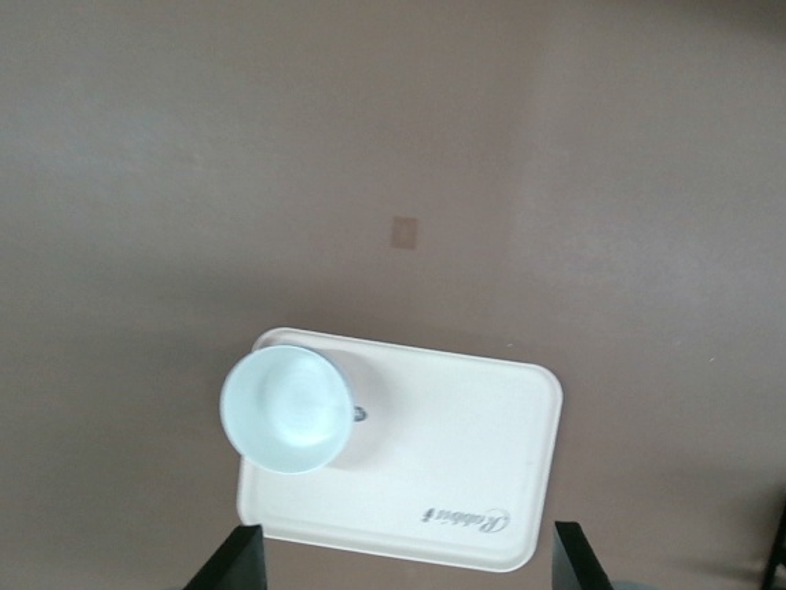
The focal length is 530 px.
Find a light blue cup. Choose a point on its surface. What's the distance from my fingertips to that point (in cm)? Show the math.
Where the fingertips would meet: at (410, 537), depth ≈ 16.4 cm
Light blue cup: at (285, 398), depth ≈ 51.9 cm
Forward = object depth − fingertip depth = 51.9 − 16.4 = 35.5 cm
Right of the fingertips ≈ -14.5 cm
Down from the fingertips ≈ -0.2 cm
Straight-line distance = √(forward² + right² + down²) = √(35.5² + (-14.5)² + (-0.2)²) = 38.3 cm
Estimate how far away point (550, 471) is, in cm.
54.1
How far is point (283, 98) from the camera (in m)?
0.498
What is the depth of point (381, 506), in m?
0.549
